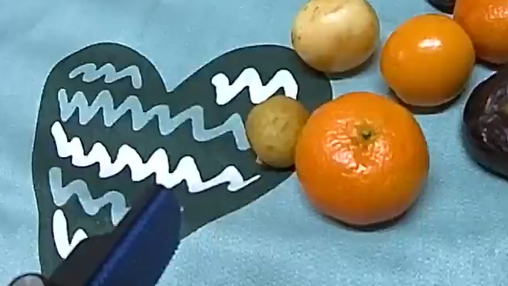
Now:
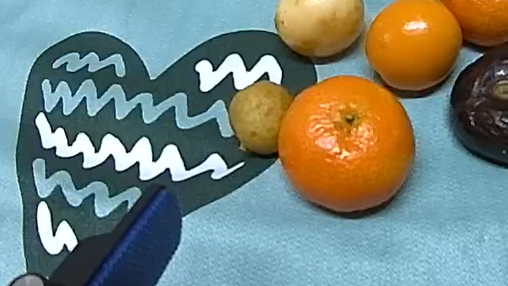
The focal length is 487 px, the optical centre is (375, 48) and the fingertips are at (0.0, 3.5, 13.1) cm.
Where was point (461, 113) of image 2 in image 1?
[474, 129]
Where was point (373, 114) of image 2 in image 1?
[388, 130]
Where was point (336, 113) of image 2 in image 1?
[352, 129]
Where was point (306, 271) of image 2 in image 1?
[320, 282]
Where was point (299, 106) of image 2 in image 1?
[316, 121]
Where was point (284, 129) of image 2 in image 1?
[300, 143]
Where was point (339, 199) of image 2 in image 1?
[353, 212]
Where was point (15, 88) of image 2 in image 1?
[30, 96]
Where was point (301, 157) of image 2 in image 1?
[317, 171]
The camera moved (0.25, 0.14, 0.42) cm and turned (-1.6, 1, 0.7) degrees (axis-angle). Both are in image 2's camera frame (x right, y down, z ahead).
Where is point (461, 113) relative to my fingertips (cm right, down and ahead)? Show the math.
Match in image 1: (474, 129)
Lens distortion: small
Corrected for the turn = (474, 129) rotated by (1.6, -1, -0.7) degrees = (466, 114)
Shift in x = 466 − 461 = 5 px, too small to triangulate
Estimated depth ≈ 17.6 cm
Right of the camera = (x − centre x) × depth ÷ focal length = (461 − 375) × 17.6 ÷ 487 = 3.1 cm
Down from the camera = (y − centre y) × depth ÷ focal length = (113 − 48) × 17.6 ÷ 487 = 2.3 cm
Offset = (right, down, depth) − fingertips = (3.1, 2.3, 17.6) − (0.0, 3.5, 13.1) = (3.1, -1.2, 4.5) cm
Between the fingers? no
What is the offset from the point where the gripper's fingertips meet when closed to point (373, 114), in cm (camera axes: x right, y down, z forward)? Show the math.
Match in image 1: (388, 130)
Lens distortion: small
Corrected for the turn = (388, 130) rotated by (1.6, -1, -0.7) degrees = (380, 116)
Shift in x = 380 − 373 = 7 px, too small to triangulate
Estimated depth ≈ 15.2 cm
Right of the camera = (x − centre x) × depth ÷ focal length = (373 − 375) × 15.2 ÷ 487 = -0.1 cm
Down from the camera = (y − centre y) × depth ÷ focal length = (114 − 48) × 15.2 ÷ 487 = 2.1 cm
Offset = (right, down, depth) − fingertips = (-0.1, 2.1, 15.2) − (0.0, 3.5, 13.1) = (-0.1, -1.4, 2.1) cm
Between the fingers? no
